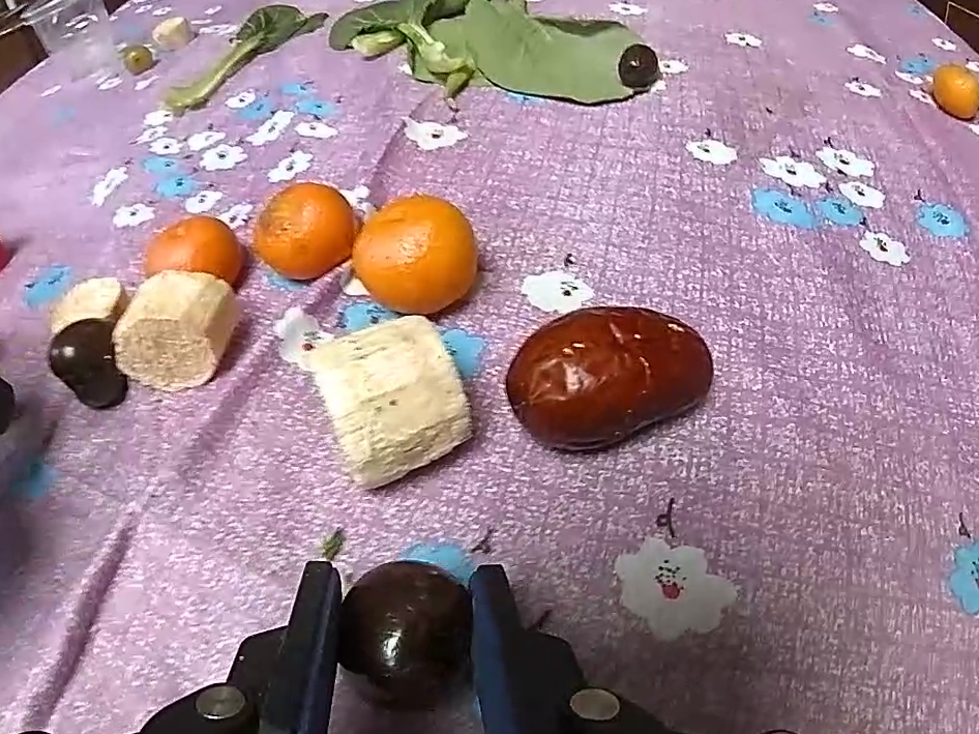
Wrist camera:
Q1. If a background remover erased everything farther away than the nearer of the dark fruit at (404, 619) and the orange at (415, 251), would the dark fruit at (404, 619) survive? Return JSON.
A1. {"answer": "yes"}

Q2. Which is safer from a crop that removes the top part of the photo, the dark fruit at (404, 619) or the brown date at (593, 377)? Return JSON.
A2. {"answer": "the dark fruit"}

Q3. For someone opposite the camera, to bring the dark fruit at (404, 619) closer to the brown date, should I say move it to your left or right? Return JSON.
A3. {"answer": "left"}

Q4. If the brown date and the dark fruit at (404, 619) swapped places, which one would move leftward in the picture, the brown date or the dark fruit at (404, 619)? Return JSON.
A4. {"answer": "the brown date"}

